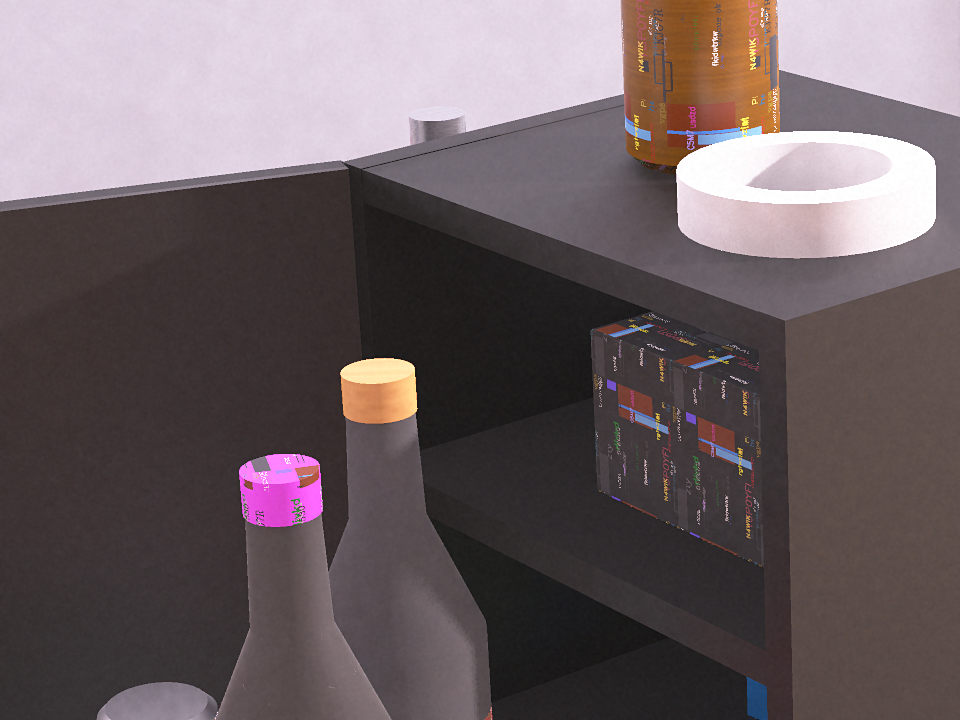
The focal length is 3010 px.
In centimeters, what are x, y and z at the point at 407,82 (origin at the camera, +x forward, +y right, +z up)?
(386.9, -9.3, 35.6)

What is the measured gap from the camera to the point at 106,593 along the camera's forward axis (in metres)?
1.479

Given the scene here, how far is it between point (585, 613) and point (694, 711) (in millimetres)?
84

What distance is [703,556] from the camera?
1.356 metres

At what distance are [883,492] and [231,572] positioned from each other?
37.9cm

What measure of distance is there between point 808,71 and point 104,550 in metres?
2.423

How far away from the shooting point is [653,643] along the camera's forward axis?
1.623 meters

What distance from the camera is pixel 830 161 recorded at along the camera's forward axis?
135.1cm

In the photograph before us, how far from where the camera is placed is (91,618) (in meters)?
1.481

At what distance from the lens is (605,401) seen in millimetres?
1410

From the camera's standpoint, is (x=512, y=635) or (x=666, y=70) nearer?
(x=666, y=70)

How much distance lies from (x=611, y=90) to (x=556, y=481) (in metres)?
2.414

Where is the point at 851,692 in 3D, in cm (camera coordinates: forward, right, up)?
(127.2, 15.7, -14.0)

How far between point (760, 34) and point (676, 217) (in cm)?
10.4

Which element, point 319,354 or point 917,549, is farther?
point 319,354

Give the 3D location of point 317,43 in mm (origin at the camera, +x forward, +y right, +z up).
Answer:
(3871, -209, 406)

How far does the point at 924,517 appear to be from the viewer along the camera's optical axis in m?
1.272

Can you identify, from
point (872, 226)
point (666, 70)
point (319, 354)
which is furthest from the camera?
point (319, 354)

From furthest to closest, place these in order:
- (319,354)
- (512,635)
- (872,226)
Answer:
(512,635) > (319,354) > (872,226)

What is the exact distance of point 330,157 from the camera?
12.866ft

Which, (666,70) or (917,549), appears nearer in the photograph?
(917,549)

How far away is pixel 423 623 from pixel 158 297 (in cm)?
28.7

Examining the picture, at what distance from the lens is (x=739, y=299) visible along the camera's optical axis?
1225 mm
